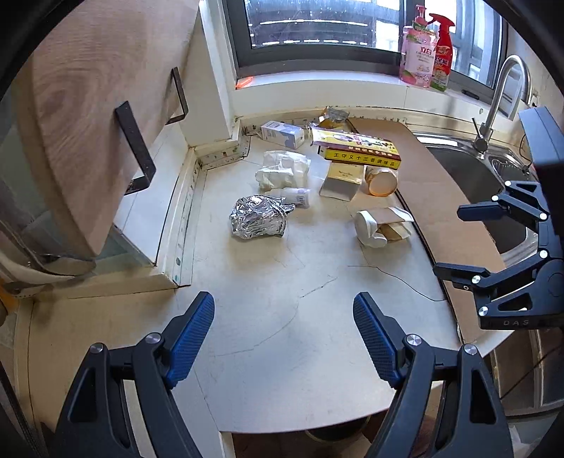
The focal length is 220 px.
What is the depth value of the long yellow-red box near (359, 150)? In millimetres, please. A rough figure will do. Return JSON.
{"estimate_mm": 287}
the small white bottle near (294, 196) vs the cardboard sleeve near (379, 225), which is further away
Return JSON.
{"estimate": "small white bottle"}
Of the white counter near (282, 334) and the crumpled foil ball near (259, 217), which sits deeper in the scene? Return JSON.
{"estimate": "crumpled foil ball"}
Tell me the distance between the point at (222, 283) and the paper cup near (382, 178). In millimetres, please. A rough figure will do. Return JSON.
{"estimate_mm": 271}
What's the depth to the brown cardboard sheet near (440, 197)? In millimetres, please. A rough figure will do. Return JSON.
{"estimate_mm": 303}
